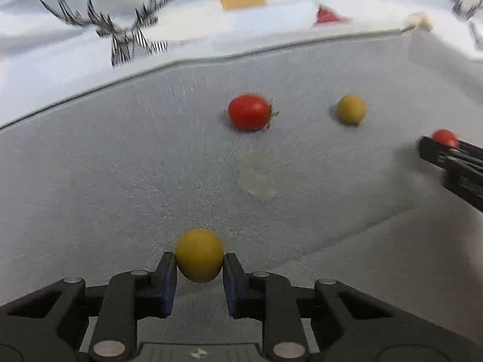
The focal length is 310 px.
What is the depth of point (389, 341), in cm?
5.5
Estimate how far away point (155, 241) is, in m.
0.198
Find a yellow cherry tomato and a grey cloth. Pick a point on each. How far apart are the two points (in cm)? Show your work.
Yellow cherry tomato: pixel (200, 254), depth ≈ 13.8 cm
Grey cloth: pixel (87, 199), depth ≈ 21.8 cm
Offset in the image plane ≈ 8.7 cm
Depth offset = 21.8 - 13.8 = 8.0 cm
Straight-line distance = √(offset in the image plane² + depth offset²) = √(8.7² + 8.0²) = 11.8 cm
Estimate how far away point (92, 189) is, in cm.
22.2
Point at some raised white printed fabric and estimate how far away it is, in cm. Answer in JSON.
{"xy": [128, 14], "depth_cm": 32.7}
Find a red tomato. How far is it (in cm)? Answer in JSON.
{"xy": [444, 136], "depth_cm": 18.8}
